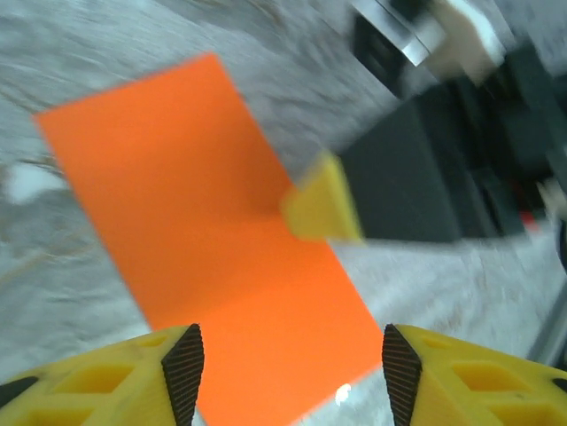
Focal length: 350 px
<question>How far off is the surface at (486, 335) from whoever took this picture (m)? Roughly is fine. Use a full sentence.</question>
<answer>From the viewpoint of this photo, the surface at (486, 335) is 0.28 m away.</answer>
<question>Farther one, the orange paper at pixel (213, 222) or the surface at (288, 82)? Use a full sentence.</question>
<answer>Between the orange paper at pixel (213, 222) and the surface at (288, 82), the greater distance from the camera belongs to the surface at (288, 82).</answer>
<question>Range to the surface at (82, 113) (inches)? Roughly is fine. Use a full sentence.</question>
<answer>Looking through the camera, the surface at (82, 113) is about 7 in away.</answer>
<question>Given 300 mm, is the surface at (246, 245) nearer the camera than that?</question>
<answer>Yep.</answer>
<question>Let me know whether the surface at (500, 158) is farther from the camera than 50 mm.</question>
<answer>Yep.</answer>
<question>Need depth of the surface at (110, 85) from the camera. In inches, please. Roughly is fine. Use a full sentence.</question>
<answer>The surface at (110, 85) lies at roughly 7 in from the camera.</answer>
